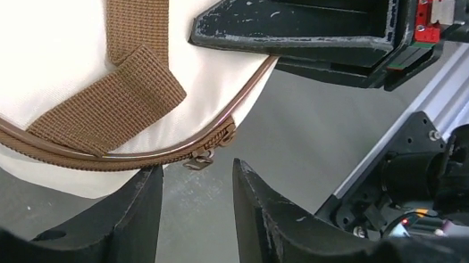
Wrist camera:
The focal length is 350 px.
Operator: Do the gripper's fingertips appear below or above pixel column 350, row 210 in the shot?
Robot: above
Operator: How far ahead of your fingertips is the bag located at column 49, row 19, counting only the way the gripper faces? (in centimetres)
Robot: approximately 3.2 centimetres
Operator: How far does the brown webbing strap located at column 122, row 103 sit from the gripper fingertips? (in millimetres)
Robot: approximately 43 millimetres
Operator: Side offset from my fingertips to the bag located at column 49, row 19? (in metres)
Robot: left: 0.055 metres
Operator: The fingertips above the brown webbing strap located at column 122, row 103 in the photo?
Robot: no
